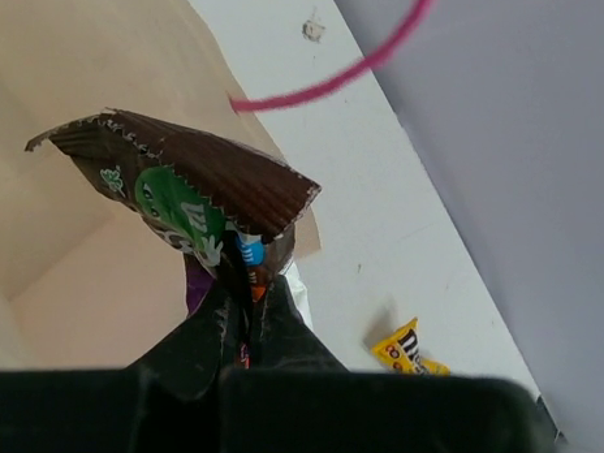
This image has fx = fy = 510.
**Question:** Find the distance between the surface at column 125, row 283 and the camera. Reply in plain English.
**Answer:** It's about 41.9 cm away.

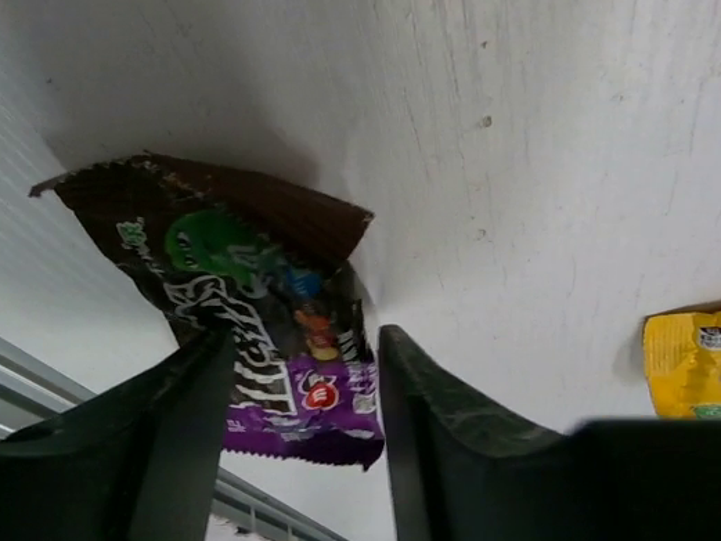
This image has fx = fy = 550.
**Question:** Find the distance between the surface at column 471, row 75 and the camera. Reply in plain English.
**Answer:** It's about 9.8 cm away.

